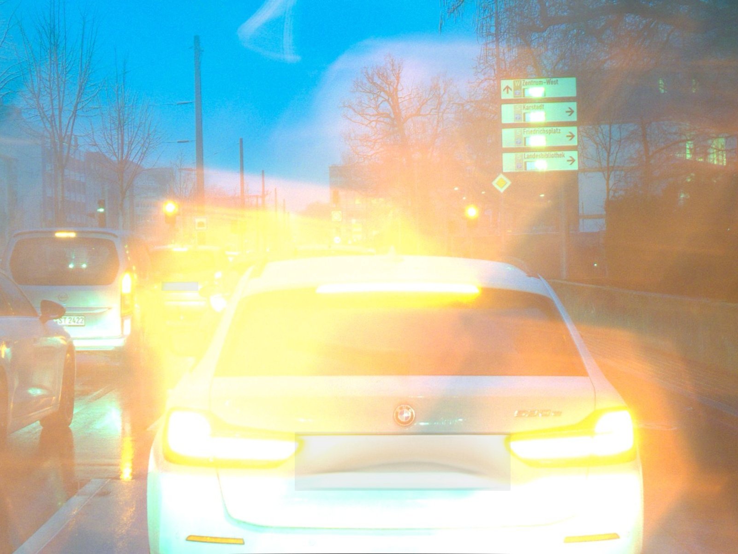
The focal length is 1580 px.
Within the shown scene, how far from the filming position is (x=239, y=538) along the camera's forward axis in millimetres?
5137

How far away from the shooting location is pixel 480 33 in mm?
36730

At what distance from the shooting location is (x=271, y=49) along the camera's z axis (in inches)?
210

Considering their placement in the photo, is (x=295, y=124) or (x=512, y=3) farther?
(x=512, y=3)

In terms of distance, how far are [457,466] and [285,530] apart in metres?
0.60

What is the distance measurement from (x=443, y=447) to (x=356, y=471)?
0.29m

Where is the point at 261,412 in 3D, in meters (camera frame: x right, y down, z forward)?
(-0.35, 0.44, 5.16)

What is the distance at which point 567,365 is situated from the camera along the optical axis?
5.19m

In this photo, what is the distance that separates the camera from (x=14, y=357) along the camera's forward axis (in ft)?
35.4

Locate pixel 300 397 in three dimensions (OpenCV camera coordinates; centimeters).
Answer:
(-22, 39, 519)

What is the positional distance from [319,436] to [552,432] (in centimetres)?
76

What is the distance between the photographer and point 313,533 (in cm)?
515

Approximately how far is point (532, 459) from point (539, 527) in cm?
22

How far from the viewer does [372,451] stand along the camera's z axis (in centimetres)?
518

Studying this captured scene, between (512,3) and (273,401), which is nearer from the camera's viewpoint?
(273,401)

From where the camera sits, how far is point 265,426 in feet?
16.9

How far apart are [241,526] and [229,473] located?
0.58 ft

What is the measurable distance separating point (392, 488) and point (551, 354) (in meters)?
0.68

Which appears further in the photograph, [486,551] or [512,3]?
[512,3]

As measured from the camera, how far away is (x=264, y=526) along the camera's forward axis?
16.8ft

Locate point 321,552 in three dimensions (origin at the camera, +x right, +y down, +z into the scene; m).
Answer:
(-0.15, 0.88, 5.10)
